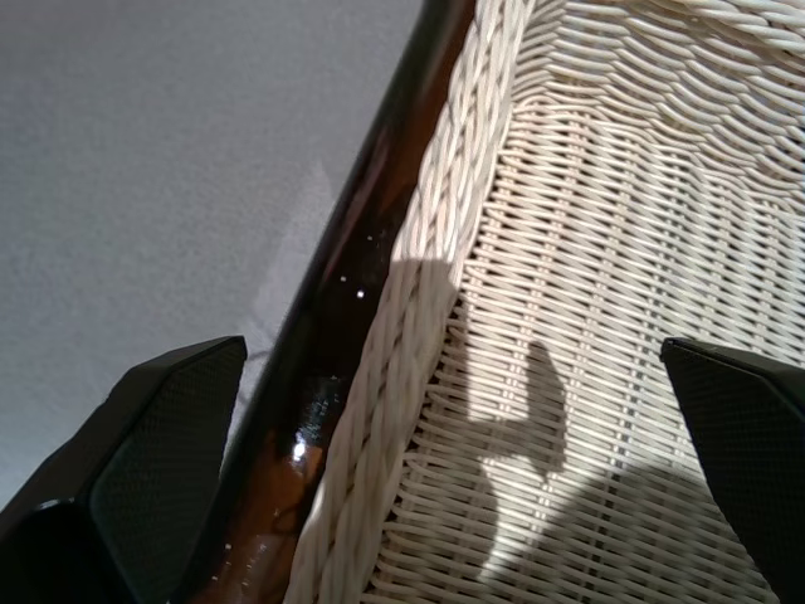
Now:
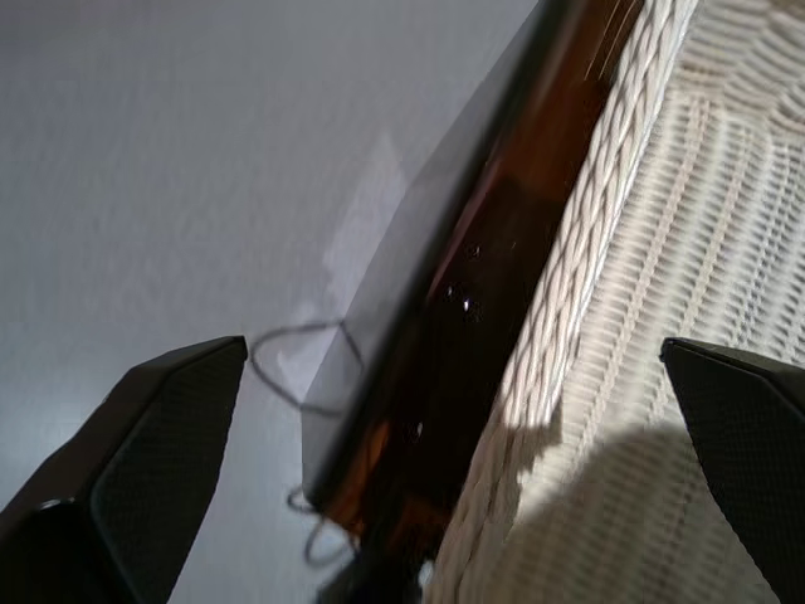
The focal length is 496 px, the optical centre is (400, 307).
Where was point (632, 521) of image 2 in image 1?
[534, 578]
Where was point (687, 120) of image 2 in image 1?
[566, 133]
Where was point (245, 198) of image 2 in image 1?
[174, 237]
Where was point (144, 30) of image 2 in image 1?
[63, 72]
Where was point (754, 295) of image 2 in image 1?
[653, 315]
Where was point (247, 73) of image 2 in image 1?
[172, 110]
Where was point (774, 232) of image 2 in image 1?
[669, 246]
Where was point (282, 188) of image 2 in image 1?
[212, 224]
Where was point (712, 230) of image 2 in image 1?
[603, 249]
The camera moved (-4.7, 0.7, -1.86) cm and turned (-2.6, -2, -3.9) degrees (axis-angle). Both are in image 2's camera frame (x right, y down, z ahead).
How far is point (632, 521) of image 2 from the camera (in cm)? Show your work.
In image 1: (534, 578)
Lens distortion: small
Without the rotation = (534, 578) rotated by (2.6, 2, 3.9) degrees = (532, 561)
Shift in x = 532 - 632 = -100 px
Pixels from centre = 532 - 400 = 132 px
Depth = (focal length * move right - pixels from centre * move ahead) / shift = (496 * (-4.7) - 132 * (-1.86)) / (-100) = (-2331.2 - (-245.52)) / (-100) = -2085.68 / (-100) = 20.9 cm
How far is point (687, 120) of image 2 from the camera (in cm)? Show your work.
In image 1: (566, 133)
Lens distortion: small
Without the rotation = (566, 133) rotated by (2.6, 2, 3.9) degrees = (601, 118)
Shift in x = 601 - 687 = -86 px
Pixels from centre = 601 - 400 = 201 px
Depth = (focal length * move right - pixels from centre * move ahead) / shift = (496 * (-4.7) - 201 * (-1.86)) / (-86) = (-2331.2 - (-373.86)) / (-86) = -1957.34 / (-86) = 22.8 cm
